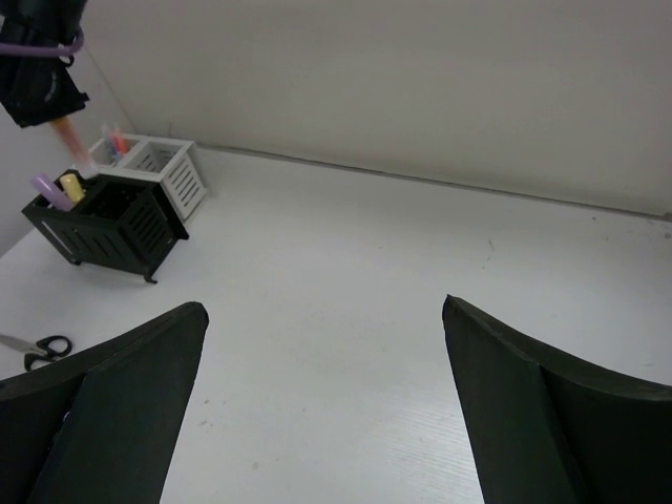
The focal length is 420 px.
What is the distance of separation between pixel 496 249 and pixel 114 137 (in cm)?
67.9

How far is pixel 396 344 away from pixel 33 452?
0.52 metres

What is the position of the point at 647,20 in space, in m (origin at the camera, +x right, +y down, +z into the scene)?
(0.366, -0.278, 0.487)

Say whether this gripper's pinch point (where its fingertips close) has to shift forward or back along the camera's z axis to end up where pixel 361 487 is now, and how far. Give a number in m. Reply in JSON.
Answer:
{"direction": "forward", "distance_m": 0.303}

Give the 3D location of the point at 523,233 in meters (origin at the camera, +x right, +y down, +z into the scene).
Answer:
(0.296, -0.034, 0.660)

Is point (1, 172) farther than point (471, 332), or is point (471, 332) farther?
point (1, 172)

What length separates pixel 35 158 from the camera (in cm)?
81.6

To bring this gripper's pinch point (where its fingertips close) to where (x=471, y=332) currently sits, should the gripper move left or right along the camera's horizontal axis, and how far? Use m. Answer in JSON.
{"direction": "right", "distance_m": 0.043}

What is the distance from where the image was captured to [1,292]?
69.9 centimetres

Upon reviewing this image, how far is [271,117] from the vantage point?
819mm

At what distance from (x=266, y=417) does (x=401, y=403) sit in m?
0.17

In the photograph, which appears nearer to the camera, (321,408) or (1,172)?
(321,408)

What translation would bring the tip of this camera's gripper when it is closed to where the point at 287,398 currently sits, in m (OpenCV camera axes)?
(-0.059, 0.164, 0.379)

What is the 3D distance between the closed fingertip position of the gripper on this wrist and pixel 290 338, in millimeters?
449

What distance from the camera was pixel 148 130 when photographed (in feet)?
3.29

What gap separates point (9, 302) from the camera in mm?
682

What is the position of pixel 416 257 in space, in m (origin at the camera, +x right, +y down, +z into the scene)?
(0.123, 0.004, 0.651)

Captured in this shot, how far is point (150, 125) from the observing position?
98.3 cm

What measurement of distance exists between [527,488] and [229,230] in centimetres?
69.9

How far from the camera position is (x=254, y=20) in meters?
0.68

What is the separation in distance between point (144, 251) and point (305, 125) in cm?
37.6

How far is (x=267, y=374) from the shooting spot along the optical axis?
0.55 m

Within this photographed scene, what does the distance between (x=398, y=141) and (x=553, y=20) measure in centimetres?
29.6

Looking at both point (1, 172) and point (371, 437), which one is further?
point (1, 172)

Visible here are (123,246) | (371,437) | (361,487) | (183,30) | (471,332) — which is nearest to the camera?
(471,332)

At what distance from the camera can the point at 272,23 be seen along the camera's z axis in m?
0.67

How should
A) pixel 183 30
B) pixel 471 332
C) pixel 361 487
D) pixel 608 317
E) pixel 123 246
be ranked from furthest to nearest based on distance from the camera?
1. pixel 183 30
2. pixel 123 246
3. pixel 608 317
4. pixel 361 487
5. pixel 471 332
